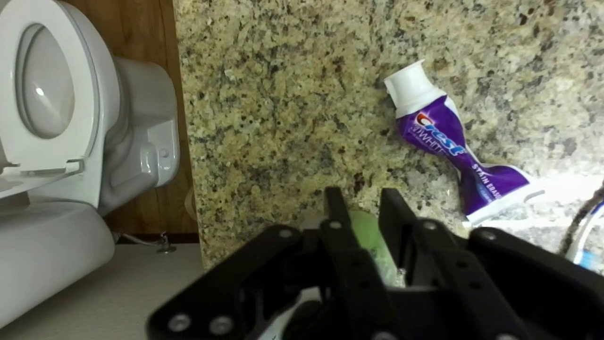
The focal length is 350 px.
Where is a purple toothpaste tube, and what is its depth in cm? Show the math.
Location: (439, 128)
Edge pixels: (385, 78), (509, 207)
Apparent span = sqrt((509 - 385)^2 + (207 - 78)^2) = 179 px
True span ≈ 12.5 cm
Distance = focal length * true span / apparent span = 350 * 12.5 / 179 = 24.4 cm
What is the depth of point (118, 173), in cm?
111.3
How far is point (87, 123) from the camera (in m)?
0.87
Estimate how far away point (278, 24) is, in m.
0.29
